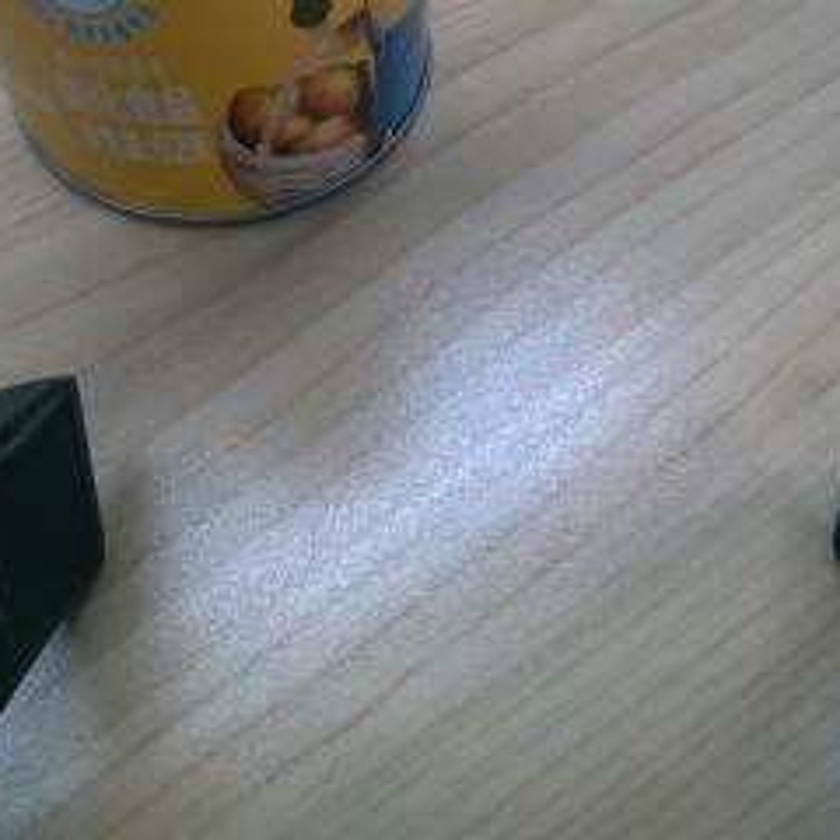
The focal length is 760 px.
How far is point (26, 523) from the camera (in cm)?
7.2
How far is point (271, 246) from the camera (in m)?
0.115
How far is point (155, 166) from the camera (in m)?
0.105
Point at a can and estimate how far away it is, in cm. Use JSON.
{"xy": [208, 106], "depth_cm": 9.6}
